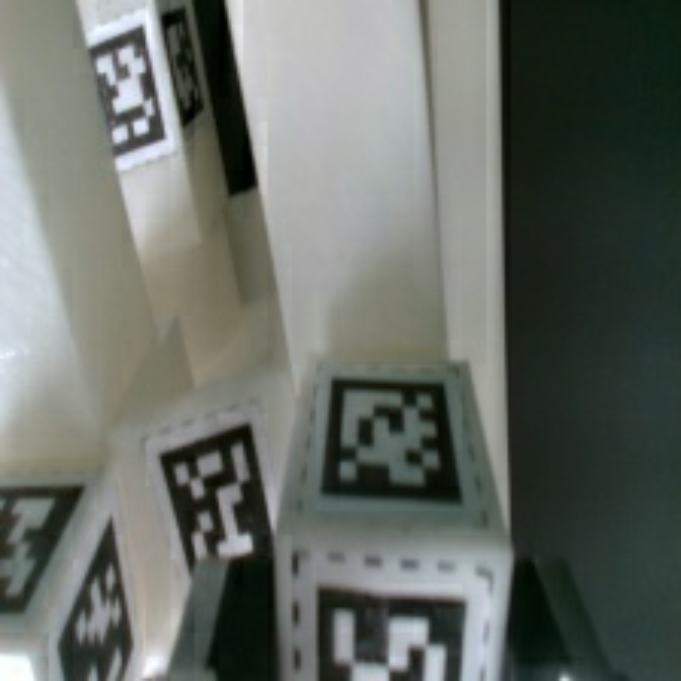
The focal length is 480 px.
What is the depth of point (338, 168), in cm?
8.7
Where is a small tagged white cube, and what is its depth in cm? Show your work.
Location: (396, 557)
Endpoints: (281, 522), (503, 522)
Size in the image = 503 − 281 = 222 px
True size ≈ 2.9 cm
Distance = focal length × true size ÷ size in the image = 480 × 2.9 ÷ 222 = 6.3 cm
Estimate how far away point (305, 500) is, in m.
0.065
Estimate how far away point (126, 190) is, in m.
0.163
